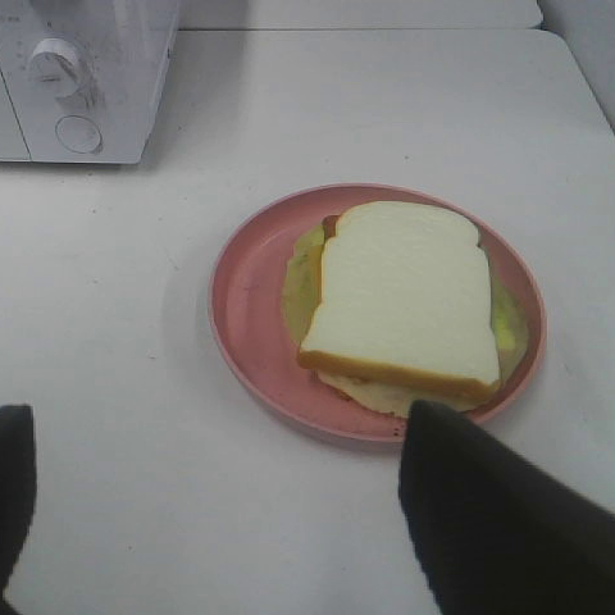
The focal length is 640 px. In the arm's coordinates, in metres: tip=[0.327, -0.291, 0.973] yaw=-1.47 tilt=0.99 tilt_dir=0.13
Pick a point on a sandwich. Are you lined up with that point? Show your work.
Sandwich: at (399, 301)
Going straight down, the gripper lands: below the picture
Gap right in the picture ≈ 0.105 m
Gap up in the picture ≈ 0.169 m
Picture right, in the arm's axes = (cos(yaw), sin(yaw)) = (cos(-1.47), sin(-1.47)) = (0.101, -0.995)
Picture up, in the arm's axes = (-sin(yaw), cos(yaw)) = (0.995, 0.101)
Move = gap right × picture right + gap up × picture up = 0.105 × (0.101, -0.995) + 0.169 × (0.995, 0.101) = (0.179, -0.087) m
Goal = tip + move = (0.327, -0.291) + (0.179, -0.087) = (0.506, -0.378) m
Length of the move = √(0.179² + (-0.087)²) = 0.199 m
Lined up (within 0.02 m)? 0.199 ≥ 0.02, so no
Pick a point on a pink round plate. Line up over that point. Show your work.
Pink round plate: at (236, 301)
Going straight down, the gripper lands: below the picture
Gap right in the picture ≈ 0.009 m
Gap up in the picture ≈ 0.206 m
Picture right, in the arm's axes = (cos(yaw), sin(yaw)) = (cos(-1.47), sin(-1.47)) = (0.101, -0.995)
Picture up, in the arm's axes = (-sin(yaw), cos(yaw)) = (0.995, 0.101)
Move = gap right × picture right + gap up × picture up = 0.009 × (0.101, -0.995) + 0.206 × (0.995, 0.101) = (0.206, 0.012) m
Goal = tip + move = (0.327, -0.291) + (0.206, 0.012) = (0.533, -0.279) m
Length of the move = √(0.206² + 0.012²) = 0.206 m
Lined up before moving (within 0.02 m)? 0.206 ≥ 0.02, so no
